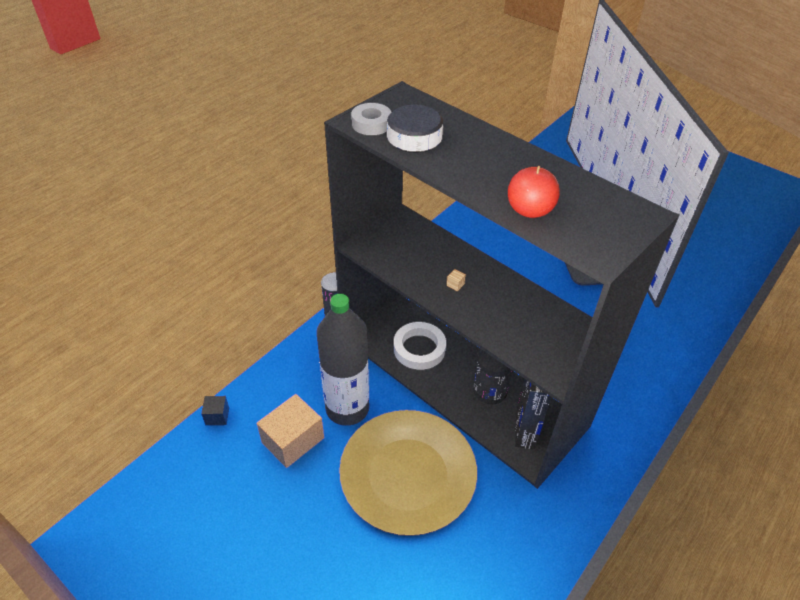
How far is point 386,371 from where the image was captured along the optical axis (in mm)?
1369

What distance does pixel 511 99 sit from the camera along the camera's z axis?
3.294 meters

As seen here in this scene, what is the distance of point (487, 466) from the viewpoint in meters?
1.228

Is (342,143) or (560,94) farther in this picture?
(560,94)

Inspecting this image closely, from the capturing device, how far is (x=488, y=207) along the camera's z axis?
905 mm

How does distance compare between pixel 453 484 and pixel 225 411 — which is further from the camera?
pixel 225 411

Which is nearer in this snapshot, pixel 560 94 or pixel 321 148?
pixel 560 94

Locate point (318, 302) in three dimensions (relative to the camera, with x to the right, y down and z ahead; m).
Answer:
(-0.288, 0.009, 2.326)

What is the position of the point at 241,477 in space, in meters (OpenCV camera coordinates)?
(-0.290, 0.325, 1.205)

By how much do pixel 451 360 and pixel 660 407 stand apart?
1.411 feet

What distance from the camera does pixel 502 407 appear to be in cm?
130.9

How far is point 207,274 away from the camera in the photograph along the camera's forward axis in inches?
94.98

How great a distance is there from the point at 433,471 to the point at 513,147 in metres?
0.599

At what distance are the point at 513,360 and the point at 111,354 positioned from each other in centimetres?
157.4

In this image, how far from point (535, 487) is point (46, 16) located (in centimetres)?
350.0

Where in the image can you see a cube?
(215,410)

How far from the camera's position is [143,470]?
1.211 metres

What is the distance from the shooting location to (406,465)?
4.010 feet
